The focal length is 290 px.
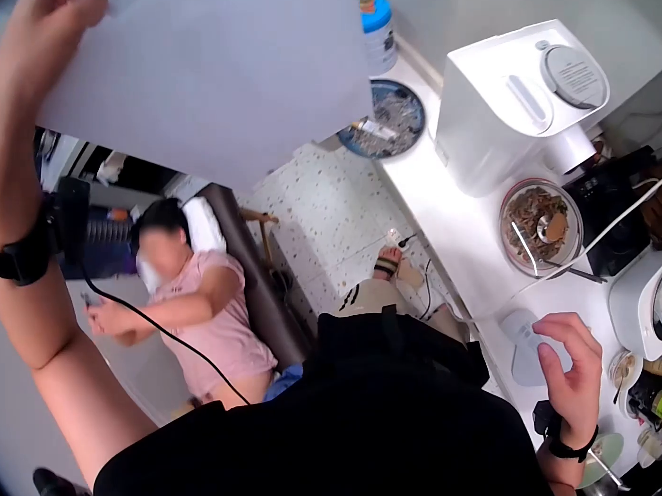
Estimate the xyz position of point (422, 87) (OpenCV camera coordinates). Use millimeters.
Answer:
(212, -391, 601)

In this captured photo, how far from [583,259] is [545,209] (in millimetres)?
171

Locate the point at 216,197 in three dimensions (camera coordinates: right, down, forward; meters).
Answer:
(-0.437, -0.184, 1.025)

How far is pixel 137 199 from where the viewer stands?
5.842 feet

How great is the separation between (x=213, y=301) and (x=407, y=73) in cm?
78.7

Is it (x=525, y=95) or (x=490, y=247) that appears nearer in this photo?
(x=525, y=95)

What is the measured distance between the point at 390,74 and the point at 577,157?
0.506 metres

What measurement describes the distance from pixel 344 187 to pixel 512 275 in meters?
1.085

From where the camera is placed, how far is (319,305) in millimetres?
1527

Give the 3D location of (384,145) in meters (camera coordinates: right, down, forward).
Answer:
(0.115, -0.231, 0.615)

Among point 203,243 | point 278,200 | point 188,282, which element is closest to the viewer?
point 188,282

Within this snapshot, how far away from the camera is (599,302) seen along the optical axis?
18.51 inches

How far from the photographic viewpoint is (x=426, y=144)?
1.950 feet

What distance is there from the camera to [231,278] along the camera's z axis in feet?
2.884

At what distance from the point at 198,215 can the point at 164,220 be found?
0.138m

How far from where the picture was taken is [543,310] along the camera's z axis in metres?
0.526

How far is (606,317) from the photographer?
46.1cm

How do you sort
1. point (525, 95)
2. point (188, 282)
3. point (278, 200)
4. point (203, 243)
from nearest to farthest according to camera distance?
1. point (525, 95)
2. point (188, 282)
3. point (203, 243)
4. point (278, 200)

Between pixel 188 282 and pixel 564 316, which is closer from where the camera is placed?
pixel 564 316

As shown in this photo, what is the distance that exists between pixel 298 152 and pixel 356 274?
787 mm

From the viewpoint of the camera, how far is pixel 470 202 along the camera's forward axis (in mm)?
566

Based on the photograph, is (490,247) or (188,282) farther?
(188,282)

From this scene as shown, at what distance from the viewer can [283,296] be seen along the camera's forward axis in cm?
100.5
